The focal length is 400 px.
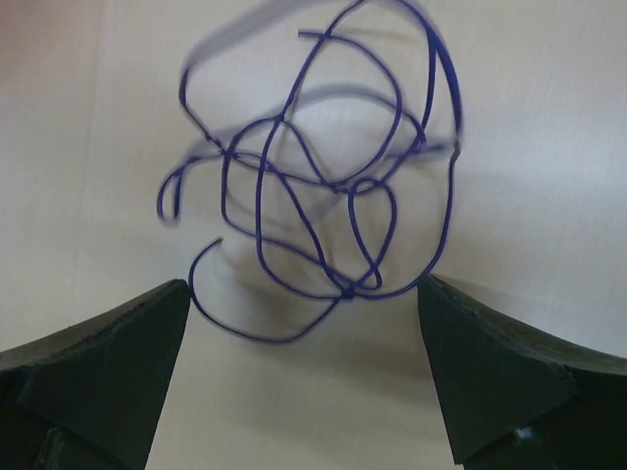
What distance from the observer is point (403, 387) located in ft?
0.52

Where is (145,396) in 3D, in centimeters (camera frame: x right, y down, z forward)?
(-4.7, 4.5, 11.1)

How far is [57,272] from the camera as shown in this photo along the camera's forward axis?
200mm

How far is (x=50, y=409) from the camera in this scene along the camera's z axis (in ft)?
0.24

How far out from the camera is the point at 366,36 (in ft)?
0.48

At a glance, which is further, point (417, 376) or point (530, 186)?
point (417, 376)

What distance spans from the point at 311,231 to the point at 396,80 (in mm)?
66

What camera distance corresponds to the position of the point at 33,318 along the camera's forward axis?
0.686 feet

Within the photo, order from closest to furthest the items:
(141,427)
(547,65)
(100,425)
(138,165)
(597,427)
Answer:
(597,427) → (100,425) → (141,427) → (547,65) → (138,165)

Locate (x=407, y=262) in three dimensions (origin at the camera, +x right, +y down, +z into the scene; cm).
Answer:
(3.6, 1.0, 15.2)

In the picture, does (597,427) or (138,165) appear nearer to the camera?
(597,427)

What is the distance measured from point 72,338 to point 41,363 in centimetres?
1.7

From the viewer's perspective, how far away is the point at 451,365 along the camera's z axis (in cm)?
11.3

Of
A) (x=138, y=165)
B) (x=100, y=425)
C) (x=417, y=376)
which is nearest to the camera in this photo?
(x=100, y=425)

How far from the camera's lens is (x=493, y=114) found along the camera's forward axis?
0.449 feet

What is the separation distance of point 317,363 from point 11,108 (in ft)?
0.63

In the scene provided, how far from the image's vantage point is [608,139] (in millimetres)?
129

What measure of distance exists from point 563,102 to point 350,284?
0.10 m

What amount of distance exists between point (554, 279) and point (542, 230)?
0.058 feet

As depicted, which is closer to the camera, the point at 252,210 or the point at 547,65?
the point at 547,65

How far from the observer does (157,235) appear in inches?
7.13

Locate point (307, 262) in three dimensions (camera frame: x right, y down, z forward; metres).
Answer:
(-0.002, 0.011, 0.163)

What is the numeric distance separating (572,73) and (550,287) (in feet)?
0.24
